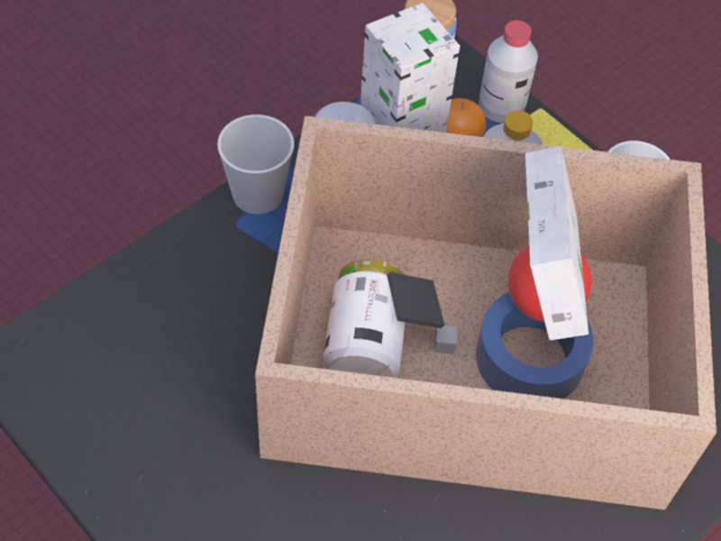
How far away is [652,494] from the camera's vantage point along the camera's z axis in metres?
1.128

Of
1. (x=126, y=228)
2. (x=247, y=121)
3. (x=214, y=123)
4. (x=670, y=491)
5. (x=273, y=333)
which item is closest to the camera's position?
(x=273, y=333)

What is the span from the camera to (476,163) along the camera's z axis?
1199mm

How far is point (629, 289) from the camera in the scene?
129.2cm

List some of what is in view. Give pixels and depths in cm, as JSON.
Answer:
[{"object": "tile", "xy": [415, 300], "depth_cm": 118.9}, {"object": "block", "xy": [446, 340], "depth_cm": 122.1}]

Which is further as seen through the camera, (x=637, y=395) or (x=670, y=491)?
(x=637, y=395)

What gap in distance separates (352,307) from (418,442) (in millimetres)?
160

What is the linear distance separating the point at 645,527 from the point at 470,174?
1.285 feet

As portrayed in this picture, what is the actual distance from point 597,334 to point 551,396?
107 mm

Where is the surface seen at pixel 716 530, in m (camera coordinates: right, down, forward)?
(0.550, 0.401, 1.817)

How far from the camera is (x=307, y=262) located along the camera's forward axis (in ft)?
4.220

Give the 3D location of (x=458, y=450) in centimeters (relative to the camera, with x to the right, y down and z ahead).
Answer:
(9.1, 16.8, 109.9)

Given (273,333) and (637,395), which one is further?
(637,395)

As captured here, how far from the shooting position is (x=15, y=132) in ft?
7.191

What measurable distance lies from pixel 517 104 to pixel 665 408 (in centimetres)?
43.2

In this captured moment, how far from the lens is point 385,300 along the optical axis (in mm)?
1182

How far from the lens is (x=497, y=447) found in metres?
1.085

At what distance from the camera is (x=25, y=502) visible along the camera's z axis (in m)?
1.791
